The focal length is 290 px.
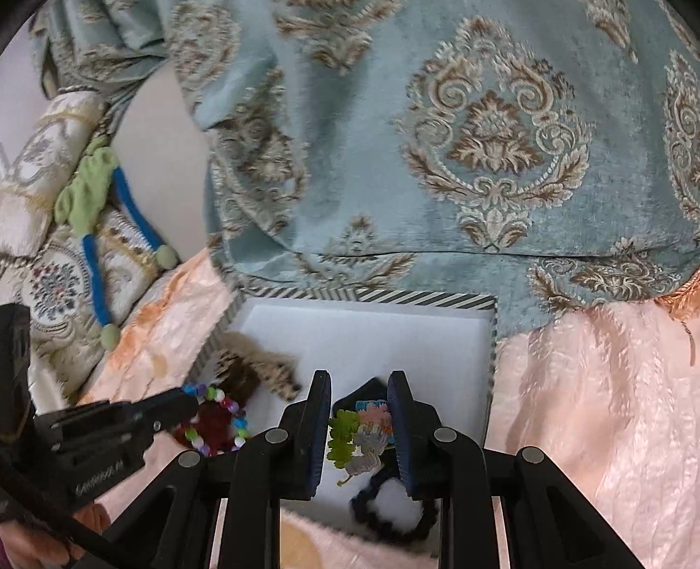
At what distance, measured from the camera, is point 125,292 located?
626 mm

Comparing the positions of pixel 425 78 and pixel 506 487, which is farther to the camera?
pixel 425 78

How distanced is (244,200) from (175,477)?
40.7cm

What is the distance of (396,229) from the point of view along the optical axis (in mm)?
340

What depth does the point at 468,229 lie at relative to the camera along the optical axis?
29.7cm

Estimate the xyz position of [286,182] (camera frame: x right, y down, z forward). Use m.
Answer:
(-0.095, -0.153, 0.410)

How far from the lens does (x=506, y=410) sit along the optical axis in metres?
0.206

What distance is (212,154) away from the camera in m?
0.394

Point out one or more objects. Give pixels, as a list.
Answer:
- flower bracelet (362, 431)

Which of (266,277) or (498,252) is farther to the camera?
(266,277)

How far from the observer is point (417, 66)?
0.247 m

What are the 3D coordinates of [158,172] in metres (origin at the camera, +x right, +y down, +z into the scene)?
(-0.469, -0.285, 0.562)

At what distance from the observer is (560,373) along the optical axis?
0.630 ft

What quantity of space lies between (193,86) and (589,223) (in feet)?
1.848

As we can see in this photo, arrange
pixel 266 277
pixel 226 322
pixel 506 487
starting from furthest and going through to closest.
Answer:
pixel 266 277
pixel 226 322
pixel 506 487

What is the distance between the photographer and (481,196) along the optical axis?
279 millimetres

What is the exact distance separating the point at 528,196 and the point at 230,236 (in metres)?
0.430

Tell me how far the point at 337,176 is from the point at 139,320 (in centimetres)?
50.1
